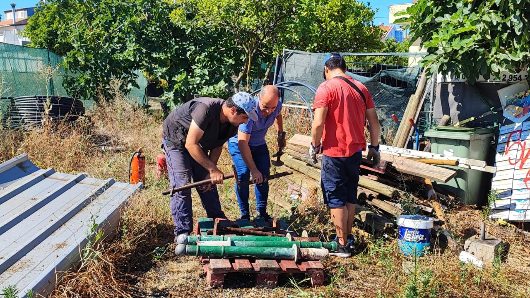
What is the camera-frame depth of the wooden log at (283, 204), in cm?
526.6
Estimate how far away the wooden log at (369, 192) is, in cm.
467.6
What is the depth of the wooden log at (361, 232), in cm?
424.2
